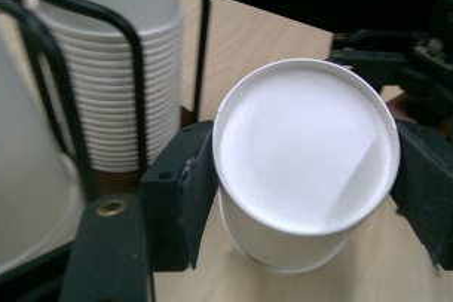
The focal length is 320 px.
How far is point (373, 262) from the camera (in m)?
0.215
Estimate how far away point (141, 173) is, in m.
0.196
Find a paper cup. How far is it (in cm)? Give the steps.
Location: (305, 137)
Opposite edges: (219, 174), (399, 153)
Size in pixels = sqrt((399 - 219)^2 + (174 - 153)^2) = 181 px
Actual size: about 4.9 cm
Depth = focal length * actual size / size in pixels = 320 * 4.9 / 181 = 8.7 cm
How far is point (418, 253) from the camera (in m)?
0.227
